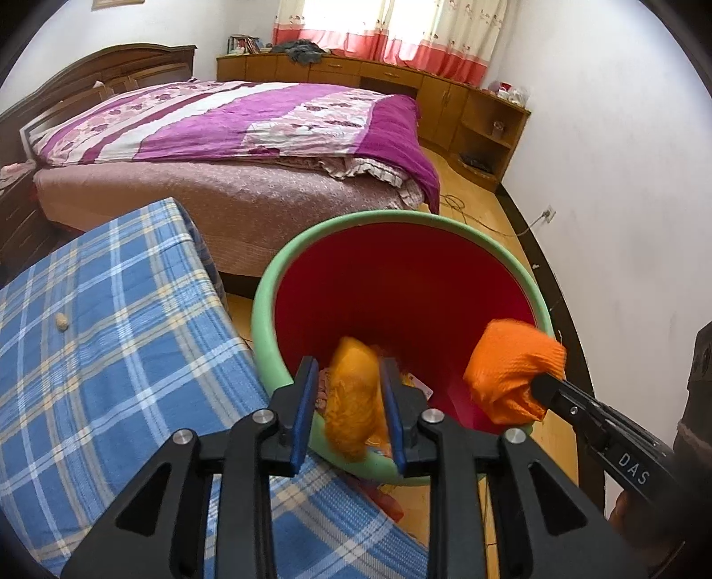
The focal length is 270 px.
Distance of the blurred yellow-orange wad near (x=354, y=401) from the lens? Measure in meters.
Maybe 0.11 m.
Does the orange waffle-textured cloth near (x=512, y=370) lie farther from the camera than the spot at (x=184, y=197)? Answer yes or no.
no
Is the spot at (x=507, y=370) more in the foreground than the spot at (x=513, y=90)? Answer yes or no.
yes
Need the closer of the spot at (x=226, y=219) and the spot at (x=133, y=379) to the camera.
The spot at (x=133, y=379) is closer to the camera.
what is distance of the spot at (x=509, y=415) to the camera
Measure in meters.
0.15 m, roughly.
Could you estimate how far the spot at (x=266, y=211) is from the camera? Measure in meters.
The camera is 0.57 m from the spot at (x=266, y=211).
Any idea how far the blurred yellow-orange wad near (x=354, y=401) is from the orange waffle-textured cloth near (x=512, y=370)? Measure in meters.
Roughly 0.10 m in a straight line.
